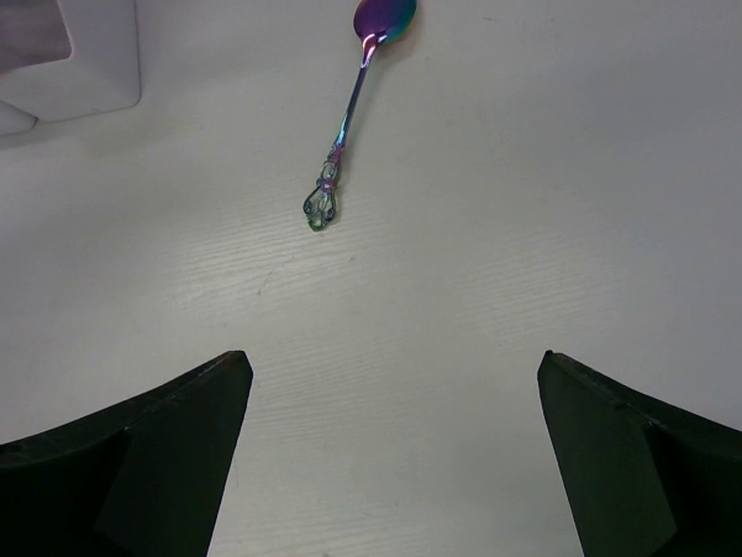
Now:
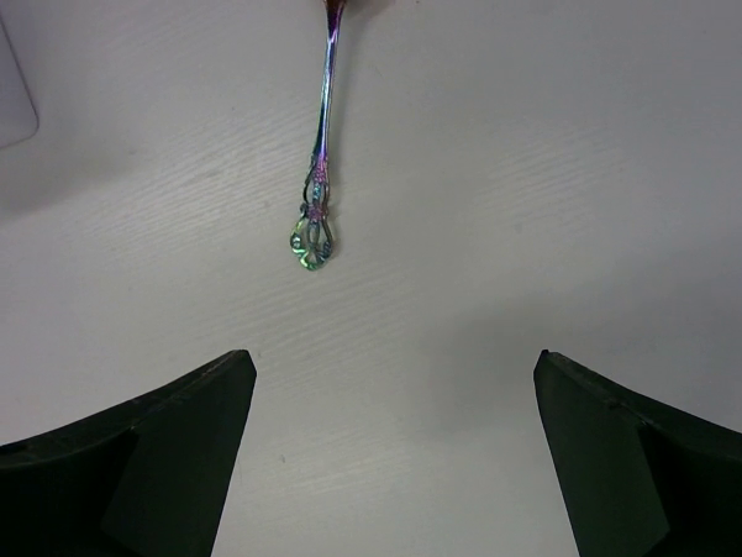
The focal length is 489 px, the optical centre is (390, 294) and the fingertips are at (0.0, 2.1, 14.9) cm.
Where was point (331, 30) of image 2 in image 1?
[364, 59]
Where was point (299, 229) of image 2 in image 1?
[312, 198]
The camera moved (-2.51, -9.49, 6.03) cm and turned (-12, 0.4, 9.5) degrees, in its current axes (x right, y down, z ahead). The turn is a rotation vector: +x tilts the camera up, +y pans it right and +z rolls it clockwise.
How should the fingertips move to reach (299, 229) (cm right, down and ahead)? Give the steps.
Same point in image 1: (312, 198)
Lens distortion: small
Corrected for the turn = (312, 198) rotated by (12, -0.4, -9.5) degrees = (279, 102)
Shift in y = 102 - 229 = -127 px
Pixels from centre = 102 - 294 = -192 px
Depth = (focal length · move down - pixels from centre · move ahead) / shift = (489 · (-9.49) - (-192) · 6.03) / (-127) = (-4640.61 - (-1157.76)) / (-127) = -3482.85 / (-127) = 27.4 cm
Right of the camera = (x - centre x) · depth / focal length = (299 - 390) · 27.4 / 489 = -5.1 cm
Down from the camera = (y - centre y) · depth / focal length = (229 - 294) · 27.4 / 489 = -3.6 cm
From the fingertips = (right, down, depth) - fingertips = (-5.1, -3.6, 27.4) - (0.0, 2.1, 14.9) = (-5.1, -5.7, 12.5) cm
Would closing now pinch that exact spot? no
